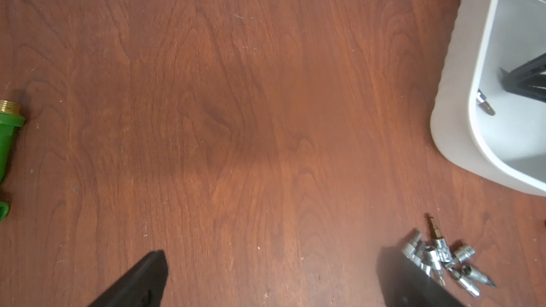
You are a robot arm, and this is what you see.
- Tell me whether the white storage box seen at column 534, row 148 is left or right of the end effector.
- right
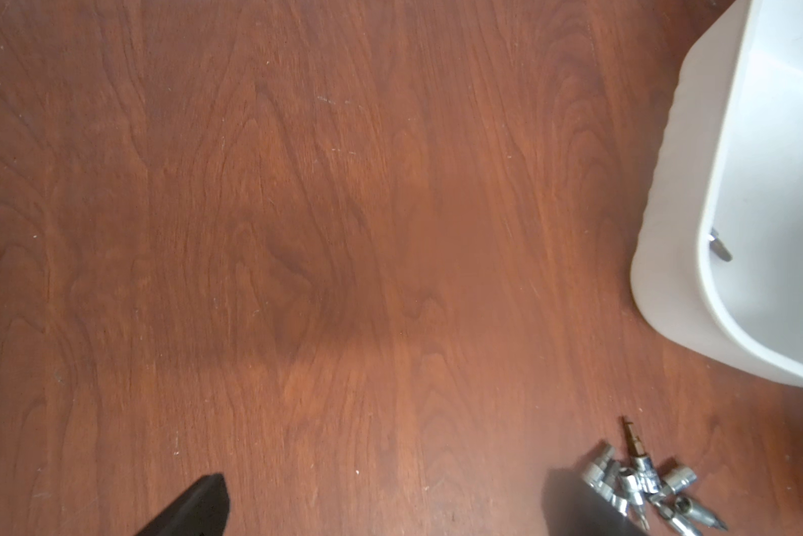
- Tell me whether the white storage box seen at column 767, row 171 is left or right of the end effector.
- right
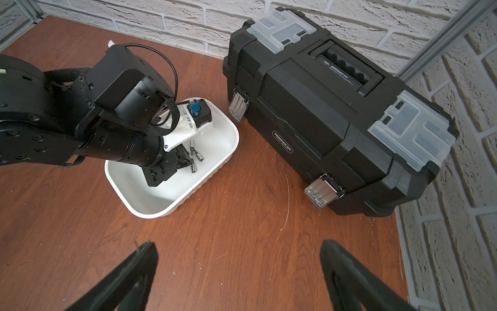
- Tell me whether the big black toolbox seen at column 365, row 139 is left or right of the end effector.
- right
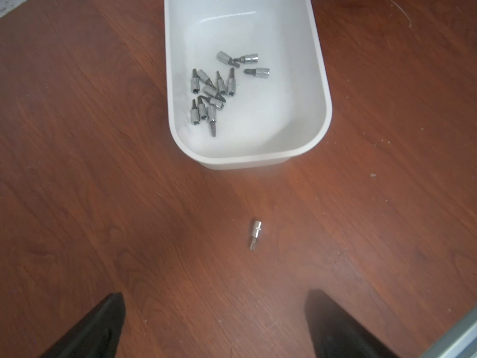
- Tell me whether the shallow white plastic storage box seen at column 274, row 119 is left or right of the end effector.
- right
